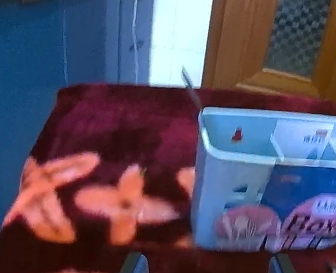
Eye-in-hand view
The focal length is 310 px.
What's the distance to the blue utensil box near [282, 183] from the camera position? No need to be exact. Reply in plain English.
I'd say 0.20 meters.
What's the distance to the label near [310, 221] from the camera position? No need to be exact. Reply in plain English.
I'd say 0.23 meters.
What's the distance to pixel [149, 163] from the camera position? No need to be exact. Reply in plain English.
I'd say 0.35 meters.
What's the distance to the flowered blanket near [118, 164] from the camera position? No need to be exact. Reply in plain English.
I'd say 0.34 meters.
What's the distance to pixel [261, 2] from the camera position? No need to be exact. Reply in plain English.
I'd say 1.30 meters.
What's the distance to pixel [294, 78] from the camera position? No need to be exact. Reply in plain English.
I'd say 1.44 meters.
